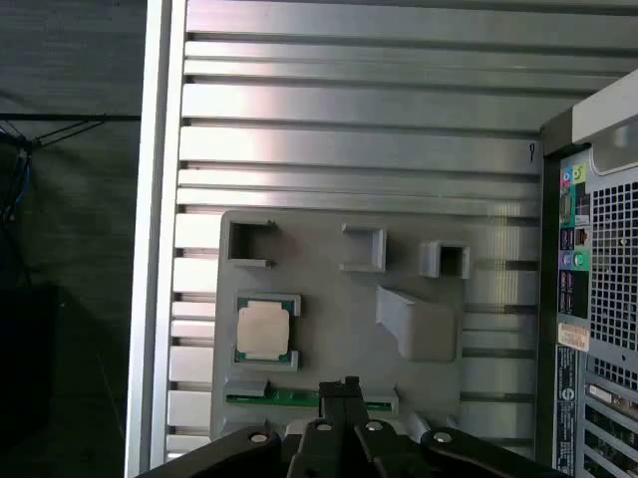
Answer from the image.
Input: What's the spatial distance between the spot at column 47, row 255 and the cpu at column 266, row 330, in mm?
Output: 1180 millimeters
Input: Is the camera more than 3000 millimeters away from the spot at column 47, row 241? Write 1 for yes and 0 for no.
Output: 0
Input: Determine whether the spot at column 78, row 383 or the grey fixture at column 329, row 270 is closer to the camera.
Output: the grey fixture at column 329, row 270
